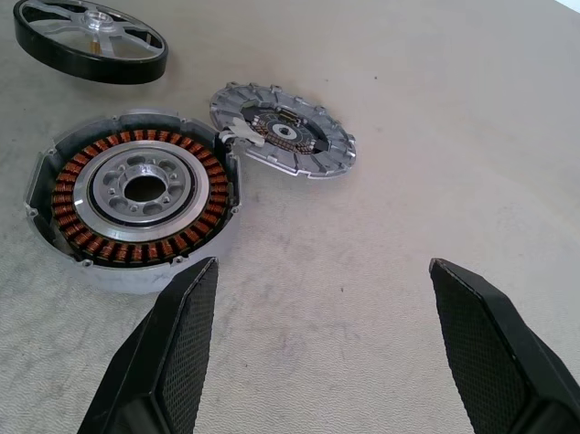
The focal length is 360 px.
- How far are point x=427, y=187 and point x=370, y=273 from each other, in millimeters?
- 83 millimeters
- What depth would a depth sensor at the camera report for point x=373, y=96, in millimeters?
- It's 285 millimeters away.
- Between point x=55, y=367 and point x=427, y=187, which is further from where the shot was taken?
- I'd go with point x=427, y=187.
- Point x=147, y=293 — depth, in millimeters?
- Roughly 163 millimeters.
- How far is point x=370, y=273 beyond point x=16, y=339 as seen from the camera, in millimeters?
- By about 49 millimeters.
- What's the camera depth reading for point x=95, y=162, in millimeters?
- Roughly 169 millimeters.
- Distance of point x=373, y=96 relative to point x=16, y=339, in millimeters?
- About 269 millimeters, straight-line.
